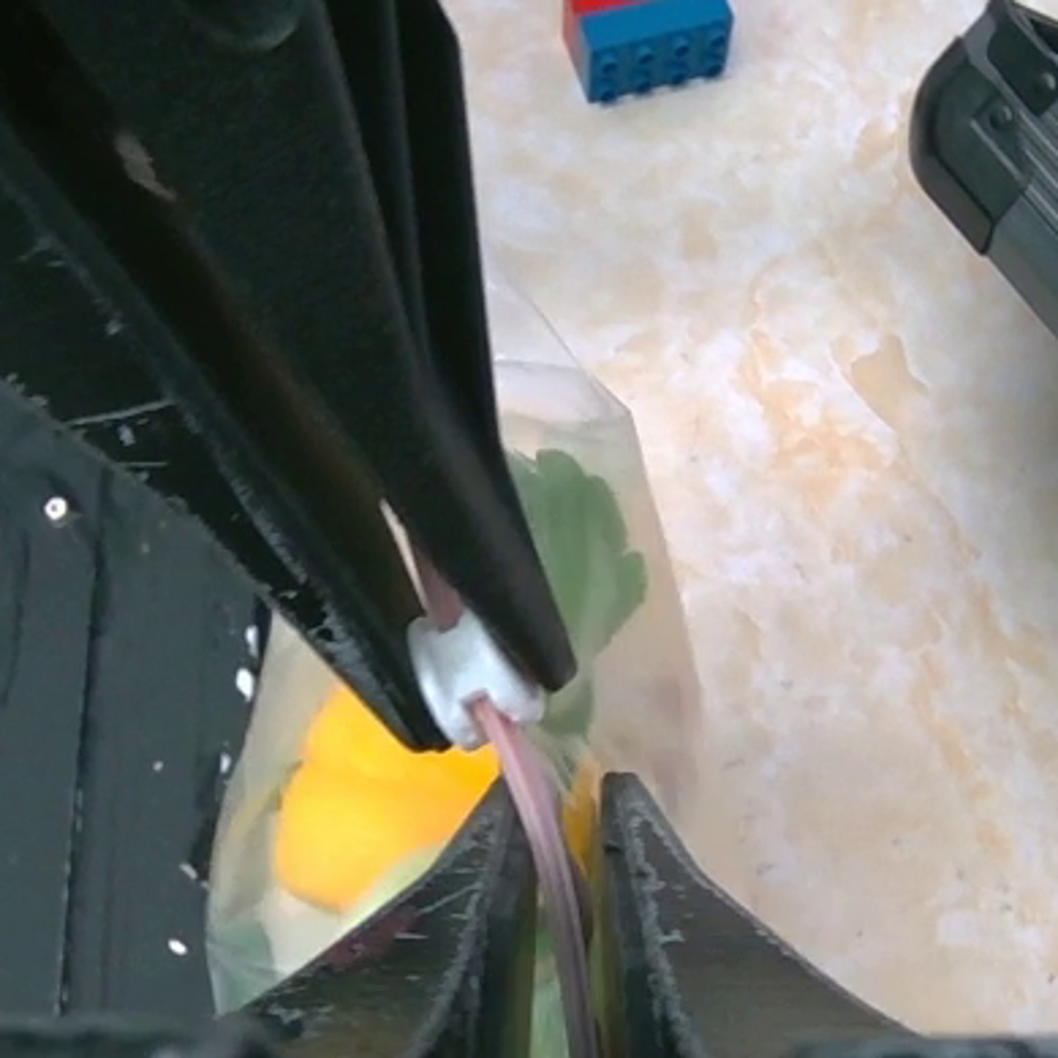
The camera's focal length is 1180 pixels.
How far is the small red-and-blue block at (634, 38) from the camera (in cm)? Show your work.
Real span ~ 6.9 cm
Edge pixels: (564, 38), (727, 38)
Span in the image = 727 - 564 = 163 px
Depth = focal length * real span / span in the image = 1180 * 6.9 / 163 = 50.0 cm
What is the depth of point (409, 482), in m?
0.107
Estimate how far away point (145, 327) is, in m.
0.091
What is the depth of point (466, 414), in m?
0.122
